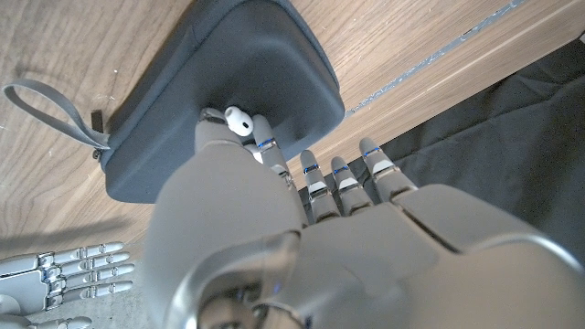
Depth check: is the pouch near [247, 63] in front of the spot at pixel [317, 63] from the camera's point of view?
yes
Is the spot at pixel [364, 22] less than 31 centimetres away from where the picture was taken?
yes
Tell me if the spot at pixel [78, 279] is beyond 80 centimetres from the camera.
no
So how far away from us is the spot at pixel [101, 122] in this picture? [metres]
about 0.202 metres
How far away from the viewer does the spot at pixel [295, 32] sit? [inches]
about 5.2 inches
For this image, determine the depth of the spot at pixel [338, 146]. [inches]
about 18.6 inches
